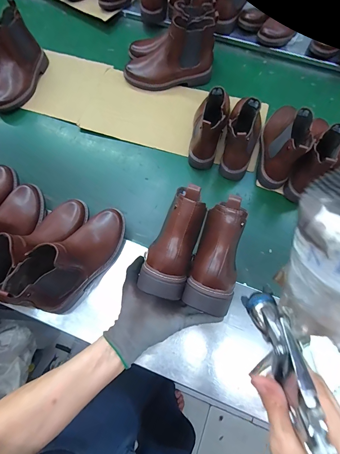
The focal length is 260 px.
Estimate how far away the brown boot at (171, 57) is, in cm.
76.9
